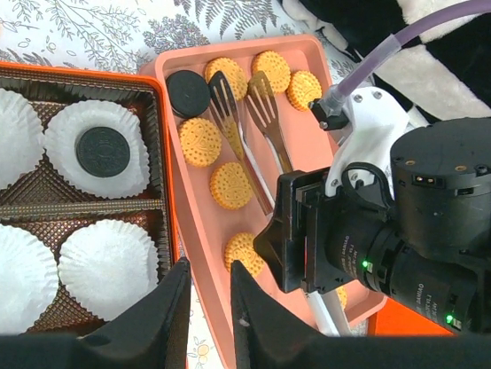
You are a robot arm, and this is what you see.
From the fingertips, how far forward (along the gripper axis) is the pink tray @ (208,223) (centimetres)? about 16.0 centimetres
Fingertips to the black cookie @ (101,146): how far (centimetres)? about 23.1 centimetres
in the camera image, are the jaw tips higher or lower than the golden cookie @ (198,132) lower
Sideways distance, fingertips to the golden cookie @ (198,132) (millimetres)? left: 17 millimetres
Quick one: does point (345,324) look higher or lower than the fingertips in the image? lower
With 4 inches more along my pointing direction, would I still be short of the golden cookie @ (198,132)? yes
